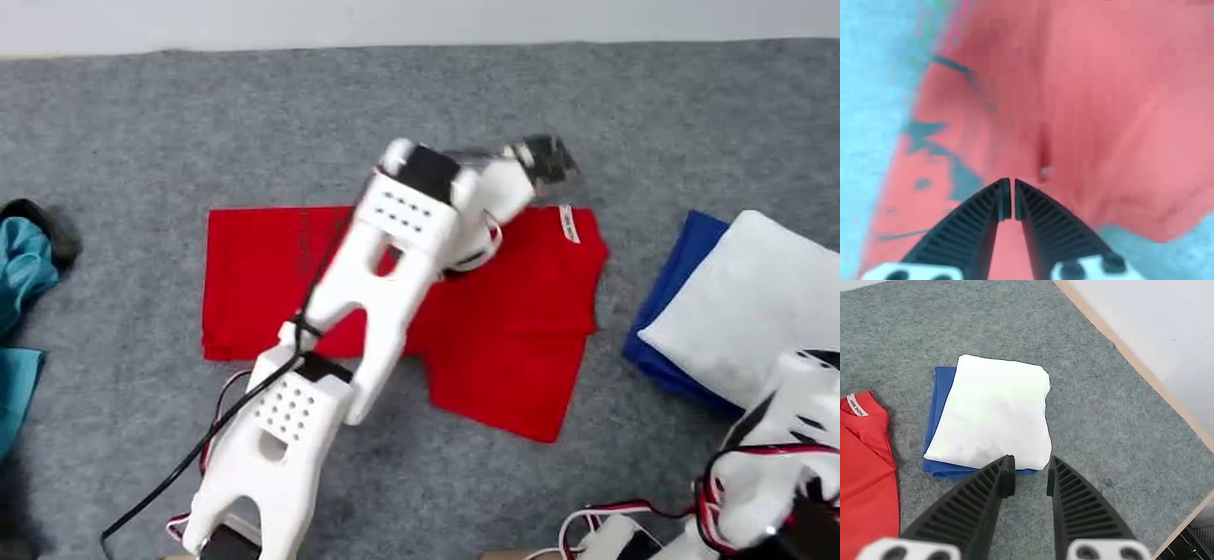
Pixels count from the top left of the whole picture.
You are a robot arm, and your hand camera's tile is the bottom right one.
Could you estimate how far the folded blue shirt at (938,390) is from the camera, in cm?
About 32.3 centimetres
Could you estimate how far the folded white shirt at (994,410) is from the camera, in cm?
About 30.8 centimetres
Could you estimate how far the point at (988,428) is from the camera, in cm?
About 29.8 centimetres
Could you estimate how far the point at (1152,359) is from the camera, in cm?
About 42.0 centimetres
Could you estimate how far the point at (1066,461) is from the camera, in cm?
About 34.2 centimetres
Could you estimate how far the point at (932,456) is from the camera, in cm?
About 27.7 centimetres
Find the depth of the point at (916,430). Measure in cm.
About 31.5 centimetres
